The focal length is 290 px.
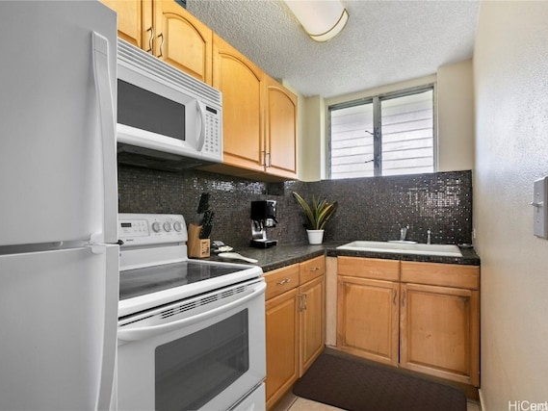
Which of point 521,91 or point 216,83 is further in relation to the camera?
point 216,83

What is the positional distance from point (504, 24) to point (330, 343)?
2.13 metres

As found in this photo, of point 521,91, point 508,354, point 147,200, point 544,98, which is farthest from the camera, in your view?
point 147,200

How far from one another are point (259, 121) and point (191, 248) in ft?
3.21

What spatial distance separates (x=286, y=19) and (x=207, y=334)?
1.89 m

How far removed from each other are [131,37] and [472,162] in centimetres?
249

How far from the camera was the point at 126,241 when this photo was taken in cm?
139

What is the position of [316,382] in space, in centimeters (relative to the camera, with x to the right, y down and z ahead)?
(29, 119, 192)

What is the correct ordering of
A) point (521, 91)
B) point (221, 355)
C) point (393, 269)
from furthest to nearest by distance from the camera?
1. point (393, 269)
2. point (221, 355)
3. point (521, 91)

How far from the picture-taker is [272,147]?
215 cm

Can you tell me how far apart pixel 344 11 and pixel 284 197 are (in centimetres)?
152

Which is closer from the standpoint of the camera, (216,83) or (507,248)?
(507,248)

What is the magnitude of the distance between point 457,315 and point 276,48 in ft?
7.34

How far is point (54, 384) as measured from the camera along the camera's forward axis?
22.3 inches

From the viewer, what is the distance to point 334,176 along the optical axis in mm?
3066

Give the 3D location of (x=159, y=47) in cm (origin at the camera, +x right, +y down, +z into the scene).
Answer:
(-53, -73, 133)

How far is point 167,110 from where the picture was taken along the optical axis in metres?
1.33

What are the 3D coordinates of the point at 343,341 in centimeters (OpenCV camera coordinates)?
(53, 103, 216)

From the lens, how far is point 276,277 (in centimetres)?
160

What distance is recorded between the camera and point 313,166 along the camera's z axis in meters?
3.06

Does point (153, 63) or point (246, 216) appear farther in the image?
point (246, 216)

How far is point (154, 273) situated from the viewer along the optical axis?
1283 millimetres

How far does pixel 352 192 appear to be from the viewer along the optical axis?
2.85m
